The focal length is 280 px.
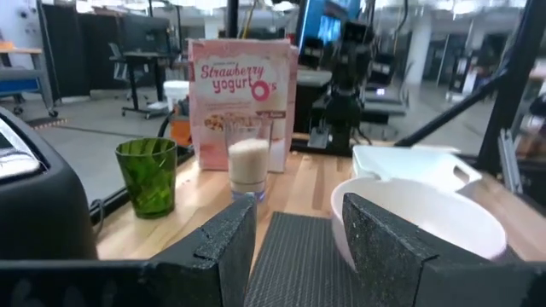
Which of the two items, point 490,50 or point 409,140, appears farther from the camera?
point 490,50

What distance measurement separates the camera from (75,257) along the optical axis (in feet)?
0.66

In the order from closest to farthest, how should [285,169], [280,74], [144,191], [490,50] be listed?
1. [144,191]
2. [280,74]
3. [285,169]
4. [490,50]

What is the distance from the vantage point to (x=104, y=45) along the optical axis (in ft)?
16.86

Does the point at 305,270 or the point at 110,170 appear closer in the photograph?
the point at 305,270

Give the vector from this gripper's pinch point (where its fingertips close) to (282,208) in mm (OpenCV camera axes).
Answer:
(3, 72, 375)

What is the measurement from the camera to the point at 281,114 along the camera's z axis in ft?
1.92

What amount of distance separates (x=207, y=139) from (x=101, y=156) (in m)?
2.85

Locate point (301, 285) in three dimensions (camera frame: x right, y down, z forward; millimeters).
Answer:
(31, 151, 323)

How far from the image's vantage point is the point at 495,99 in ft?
2.04

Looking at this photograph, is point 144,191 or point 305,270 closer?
point 305,270

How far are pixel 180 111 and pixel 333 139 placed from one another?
2.49 m

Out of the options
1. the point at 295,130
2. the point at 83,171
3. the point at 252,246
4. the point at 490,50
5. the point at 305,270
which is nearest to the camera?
the point at 252,246

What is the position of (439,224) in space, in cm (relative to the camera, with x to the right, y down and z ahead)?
(21.9, 9.1, 36.6)

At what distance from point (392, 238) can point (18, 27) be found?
21.133 feet

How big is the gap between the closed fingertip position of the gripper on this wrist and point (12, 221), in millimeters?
171

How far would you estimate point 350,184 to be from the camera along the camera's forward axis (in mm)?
381

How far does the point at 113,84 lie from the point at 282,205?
6027 mm

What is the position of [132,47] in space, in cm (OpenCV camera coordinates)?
(-226.8, -173.0, 434.7)

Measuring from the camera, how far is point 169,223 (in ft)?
1.41

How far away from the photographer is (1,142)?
20.8 cm

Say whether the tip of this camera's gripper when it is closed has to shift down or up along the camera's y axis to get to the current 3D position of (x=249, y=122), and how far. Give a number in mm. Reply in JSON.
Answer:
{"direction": "up", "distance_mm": 92}

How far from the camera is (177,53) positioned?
4.77 metres

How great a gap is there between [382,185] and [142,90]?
5.73m

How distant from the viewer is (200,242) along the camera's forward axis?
65 millimetres

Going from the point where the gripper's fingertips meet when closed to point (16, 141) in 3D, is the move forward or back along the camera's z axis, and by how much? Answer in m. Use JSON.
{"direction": "forward", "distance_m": 0.104}

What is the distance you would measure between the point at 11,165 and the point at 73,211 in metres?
0.05
